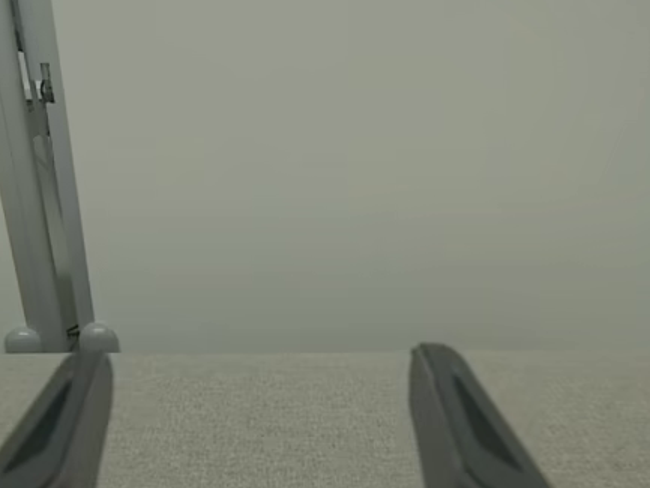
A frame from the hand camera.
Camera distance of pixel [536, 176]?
Approx. 69.8 centimetres.
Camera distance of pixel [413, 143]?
Approx. 68.6 centimetres.
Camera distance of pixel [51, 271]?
Approx. 73.1 centimetres.
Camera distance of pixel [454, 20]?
Approx. 64.7 centimetres.
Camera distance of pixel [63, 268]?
Approx. 73.9 centimetres.
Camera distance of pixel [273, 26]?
Approx. 64.6 centimetres.
